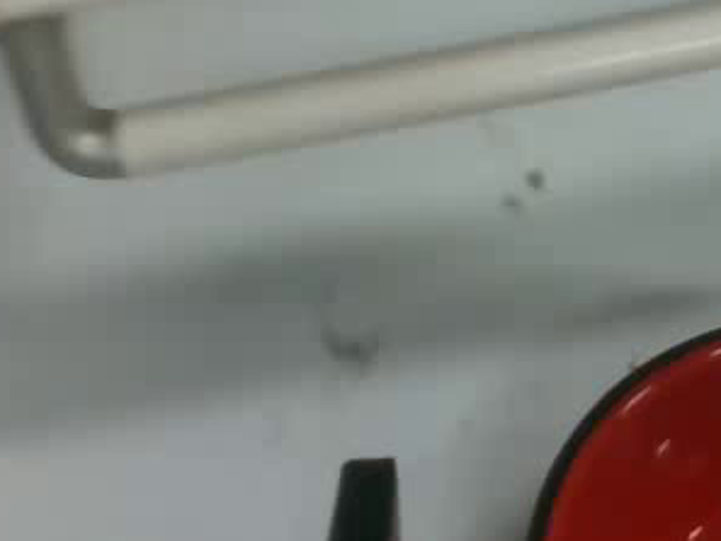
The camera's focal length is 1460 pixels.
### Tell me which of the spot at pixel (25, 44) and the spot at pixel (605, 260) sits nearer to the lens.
spot at pixel (25, 44)

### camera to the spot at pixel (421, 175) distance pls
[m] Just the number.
0.521

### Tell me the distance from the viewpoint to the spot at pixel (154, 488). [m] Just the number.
0.493

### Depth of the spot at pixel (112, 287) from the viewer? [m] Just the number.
0.521

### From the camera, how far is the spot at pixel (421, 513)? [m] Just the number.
0.477

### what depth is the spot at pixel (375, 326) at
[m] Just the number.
0.504

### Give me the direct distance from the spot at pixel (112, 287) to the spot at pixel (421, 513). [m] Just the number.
0.136

